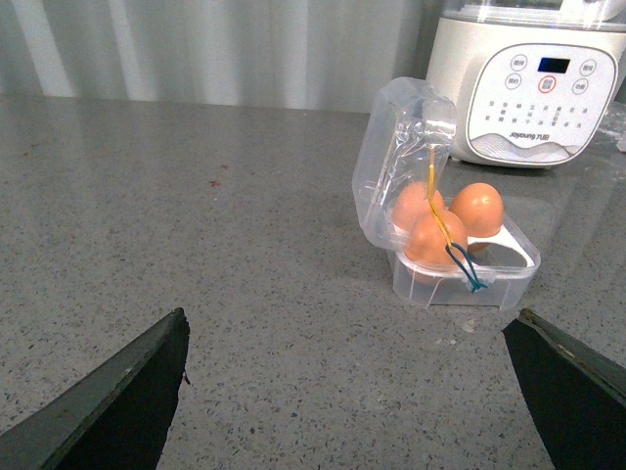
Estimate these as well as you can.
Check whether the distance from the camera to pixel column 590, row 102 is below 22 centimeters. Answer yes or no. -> no
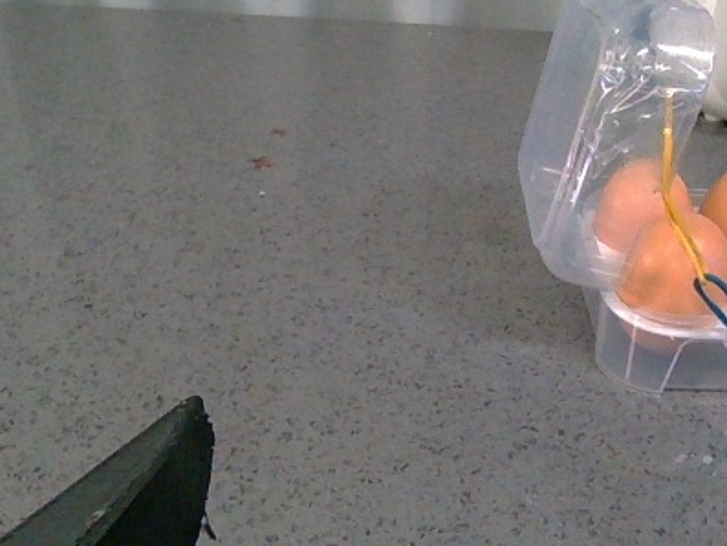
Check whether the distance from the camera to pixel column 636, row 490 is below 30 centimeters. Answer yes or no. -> yes
